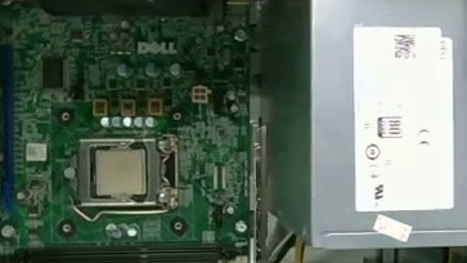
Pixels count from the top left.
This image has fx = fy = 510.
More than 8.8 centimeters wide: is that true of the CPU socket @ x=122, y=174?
No.
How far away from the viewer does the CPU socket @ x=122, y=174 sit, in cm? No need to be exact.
34 centimeters.
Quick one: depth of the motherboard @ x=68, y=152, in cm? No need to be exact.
34 centimeters.
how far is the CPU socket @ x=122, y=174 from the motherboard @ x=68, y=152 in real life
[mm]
40 millimeters.
